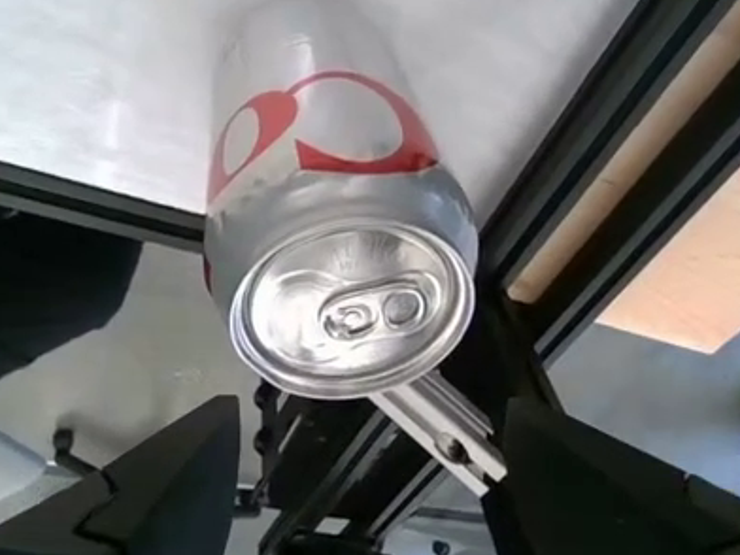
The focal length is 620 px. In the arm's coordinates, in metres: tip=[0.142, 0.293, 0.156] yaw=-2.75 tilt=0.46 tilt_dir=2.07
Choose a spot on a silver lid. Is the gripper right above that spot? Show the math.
Silver lid: pixel (355, 302)
Where the gripper would land: (355, 289)
Offset right in the picture ~ 0.000 m
Offset up in the picture ~ -0.004 m
Picture right, in the arm's axes = (cos(yaw), sin(yaw)) = (cos(-2.75), sin(-2.75)) = (-0.924, -0.382)
Picture up, in the arm's axes = (-sin(yaw), cos(yaw)) = (0.382, -0.924)
Move = offset right * picture right + offset up * picture up = 0.000 * (-0.924, -0.382) + (-0.004) * (0.382, -0.924) = (-0.002, 0.004) m
Goal = tip + move = (0.142, 0.293) + (-0.002, 0.004) = (0.140, 0.297) m
Length of the move = sqrt((-0.002)**2 + 0.004**2) = 0.004 m
Lined up (within 0.02 m)? 0.004 < 0.02, so yes
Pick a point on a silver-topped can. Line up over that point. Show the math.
Silver-topped can: pixel (342, 242)
Where the gripper would land: (355, 289)
Offset right in the picture ~ -0.003 m
Offset up in the picture ~ 0.011 m
Picture right, in the arm's axes = (cos(yaw), sin(yaw)) = (cos(-2.75), sin(-2.75)) = (-0.924, -0.382)
Picture up, in the arm's axes = (-sin(yaw), cos(yaw)) = (0.382, -0.924)
Move = offset right * picture right + offset up * picture up = -0.003 * (-0.924, -0.382) + 0.011 * (0.382, -0.924) = (0.007, -0.009) m
Goal = tip + move = (0.142, 0.293) + (0.007, -0.009) = (0.149, 0.284) m
Length of the move = sqrt(0.007**2 + (-0.009)**2) = 0.011 m
Lined up before moving (within 0.02 m)? 0.011 < 0.02, so yes
